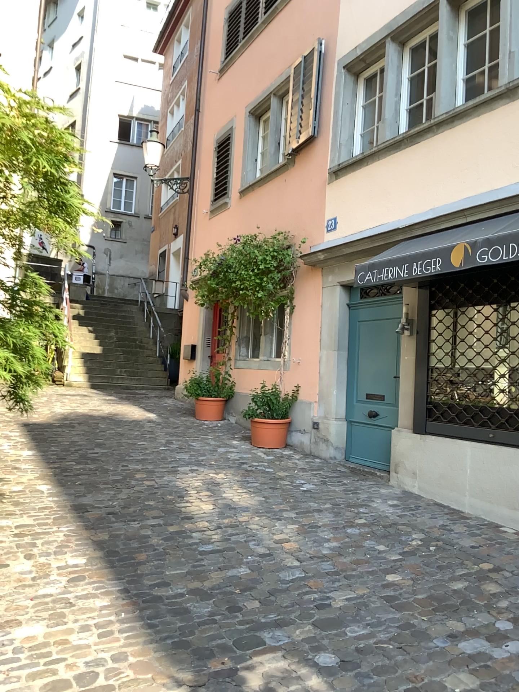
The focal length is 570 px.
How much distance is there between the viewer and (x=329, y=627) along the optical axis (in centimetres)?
274

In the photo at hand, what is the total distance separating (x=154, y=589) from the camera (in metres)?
3.03

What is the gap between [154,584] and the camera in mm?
3096

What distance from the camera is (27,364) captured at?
2574 mm

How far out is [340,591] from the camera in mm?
3115

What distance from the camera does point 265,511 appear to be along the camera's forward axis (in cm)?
443

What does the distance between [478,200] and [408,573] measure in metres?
3.03

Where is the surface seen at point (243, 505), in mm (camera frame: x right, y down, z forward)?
(-137, 1271, 4520)

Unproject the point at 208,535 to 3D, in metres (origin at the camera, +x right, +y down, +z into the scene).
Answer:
(-0.35, 1.28, 3.85)

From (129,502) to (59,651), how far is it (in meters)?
2.00

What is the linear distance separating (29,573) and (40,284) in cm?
179

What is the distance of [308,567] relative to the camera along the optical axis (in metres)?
3.41

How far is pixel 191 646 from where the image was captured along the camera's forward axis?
2527 millimetres

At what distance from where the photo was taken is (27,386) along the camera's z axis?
257 cm

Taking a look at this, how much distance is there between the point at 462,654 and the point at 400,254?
3.17 meters

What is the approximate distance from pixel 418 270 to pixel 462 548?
2.06m

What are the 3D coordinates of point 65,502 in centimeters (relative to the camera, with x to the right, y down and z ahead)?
(-148, 120, 435)
